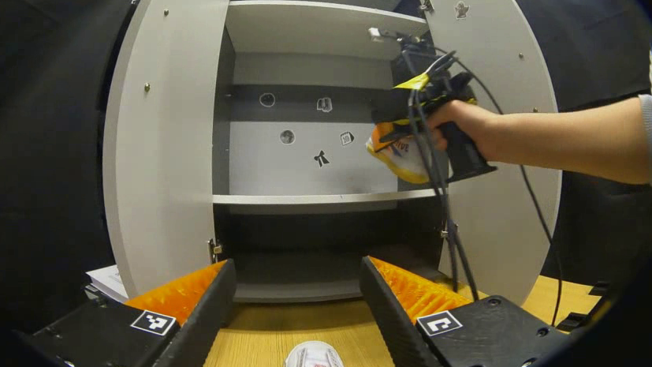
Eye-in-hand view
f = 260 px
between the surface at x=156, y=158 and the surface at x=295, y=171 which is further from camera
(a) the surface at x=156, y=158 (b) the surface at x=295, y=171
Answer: b
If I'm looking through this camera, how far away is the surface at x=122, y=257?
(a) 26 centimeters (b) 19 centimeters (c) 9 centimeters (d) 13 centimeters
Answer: d
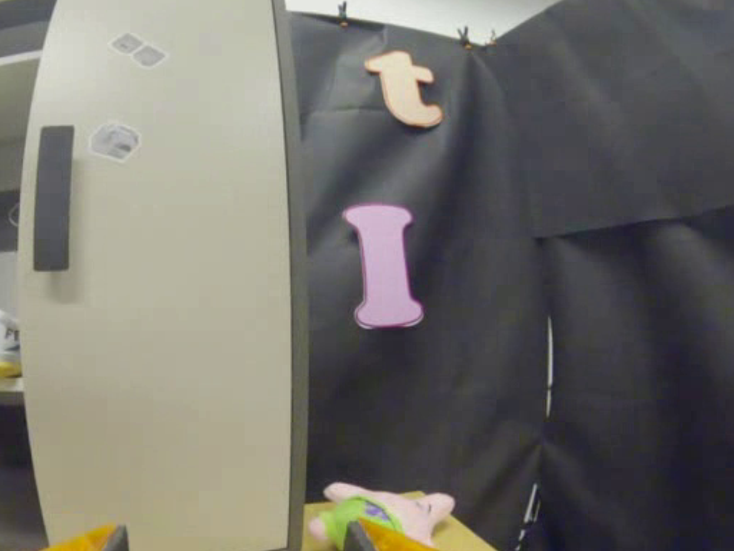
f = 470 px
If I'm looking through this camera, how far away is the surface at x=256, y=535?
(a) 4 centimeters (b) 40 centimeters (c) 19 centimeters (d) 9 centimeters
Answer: b
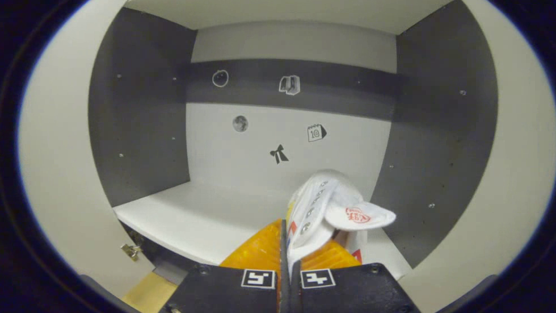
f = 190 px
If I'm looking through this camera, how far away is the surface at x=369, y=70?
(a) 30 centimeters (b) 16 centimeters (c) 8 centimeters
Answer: a
